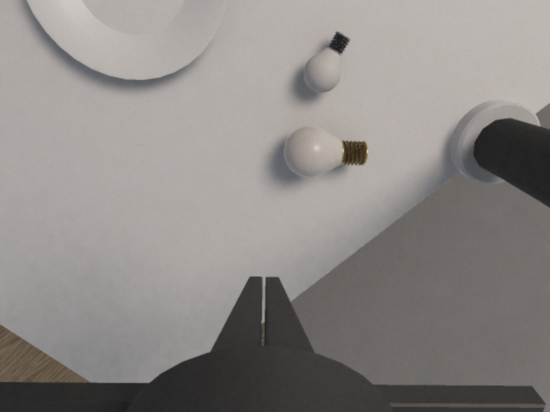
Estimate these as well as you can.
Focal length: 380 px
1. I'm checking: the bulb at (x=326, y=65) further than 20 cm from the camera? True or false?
True
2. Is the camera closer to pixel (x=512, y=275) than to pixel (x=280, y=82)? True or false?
False
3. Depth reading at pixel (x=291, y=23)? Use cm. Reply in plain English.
37.0 cm from the camera.
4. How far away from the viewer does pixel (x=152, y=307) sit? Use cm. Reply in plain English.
I'd estimate 48.8 cm.
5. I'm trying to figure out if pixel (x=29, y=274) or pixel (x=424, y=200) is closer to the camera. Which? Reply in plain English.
It's pixel (x=29, y=274).
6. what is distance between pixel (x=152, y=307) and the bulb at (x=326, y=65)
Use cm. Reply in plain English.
I'd say 35.6 cm.
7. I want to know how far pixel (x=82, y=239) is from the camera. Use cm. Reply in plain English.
44.6 cm.
